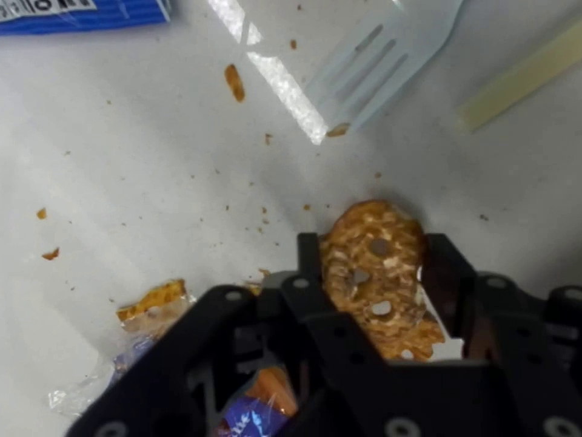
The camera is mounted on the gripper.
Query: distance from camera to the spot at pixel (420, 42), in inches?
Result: 6.2 inches
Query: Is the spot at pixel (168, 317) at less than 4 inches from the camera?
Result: no
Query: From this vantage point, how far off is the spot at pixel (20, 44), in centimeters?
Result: 17.5 centimeters
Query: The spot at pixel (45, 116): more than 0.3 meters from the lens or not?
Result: no
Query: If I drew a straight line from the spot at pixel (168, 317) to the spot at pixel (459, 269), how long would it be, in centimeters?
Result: 11.5 centimeters
